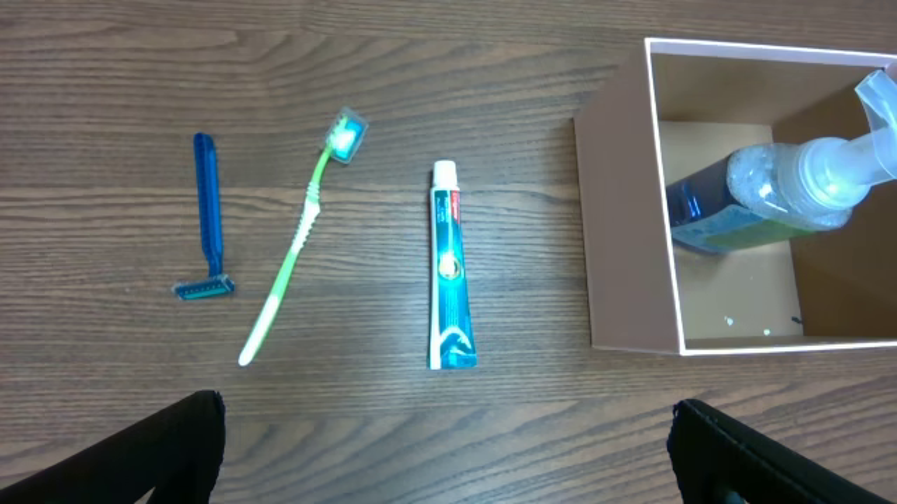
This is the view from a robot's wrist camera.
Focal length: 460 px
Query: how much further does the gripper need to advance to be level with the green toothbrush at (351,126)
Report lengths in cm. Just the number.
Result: 26.2
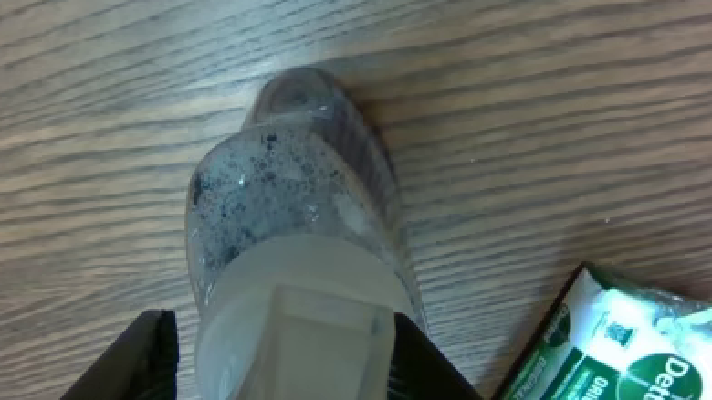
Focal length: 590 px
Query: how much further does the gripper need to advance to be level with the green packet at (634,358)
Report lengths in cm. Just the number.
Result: 8.1
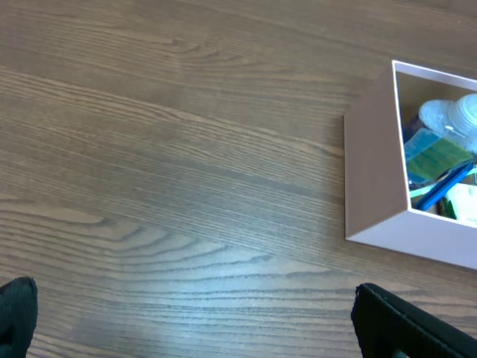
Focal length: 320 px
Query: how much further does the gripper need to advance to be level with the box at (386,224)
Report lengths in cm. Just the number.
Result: 18.9
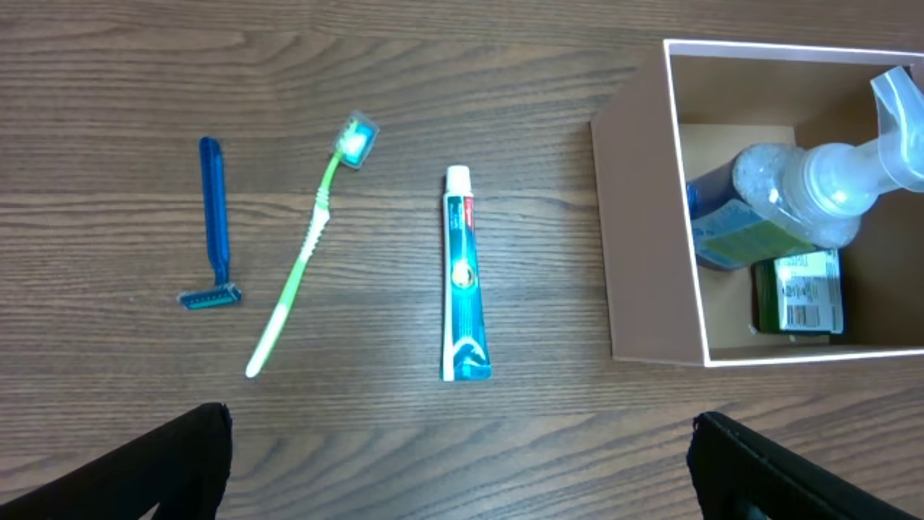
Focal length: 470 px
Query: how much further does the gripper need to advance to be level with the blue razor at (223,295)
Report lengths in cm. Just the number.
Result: 18.0
